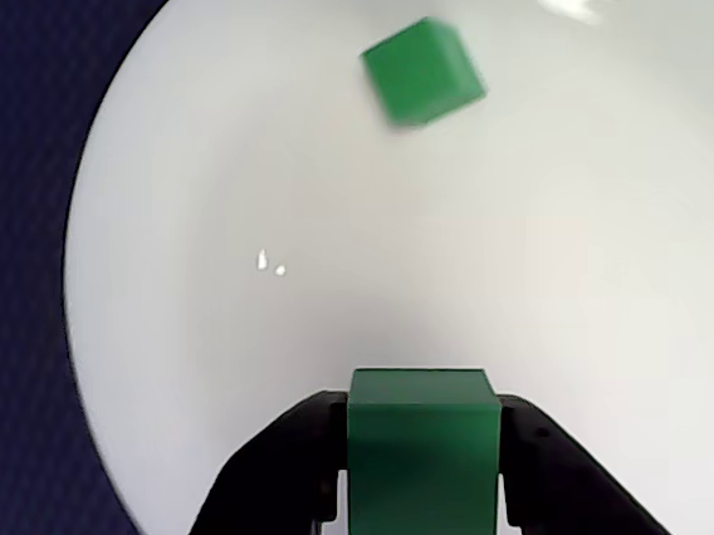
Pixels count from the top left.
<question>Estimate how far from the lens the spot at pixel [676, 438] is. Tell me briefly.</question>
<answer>The spot at pixel [676, 438] is at a depth of 17.6 cm.</answer>
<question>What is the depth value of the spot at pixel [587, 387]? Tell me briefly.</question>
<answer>From where the picture was taken, the spot at pixel [587, 387] is about 18.7 cm away.</answer>
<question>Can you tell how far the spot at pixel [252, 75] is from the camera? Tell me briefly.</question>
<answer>The spot at pixel [252, 75] lies at roughly 19.8 cm from the camera.</answer>
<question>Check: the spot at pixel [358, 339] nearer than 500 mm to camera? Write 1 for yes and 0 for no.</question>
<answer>1</answer>
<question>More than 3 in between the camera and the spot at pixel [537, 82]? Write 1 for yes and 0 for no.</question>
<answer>1</answer>
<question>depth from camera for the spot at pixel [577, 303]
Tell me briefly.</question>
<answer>The spot at pixel [577, 303] lies at roughly 18.7 cm from the camera.</answer>
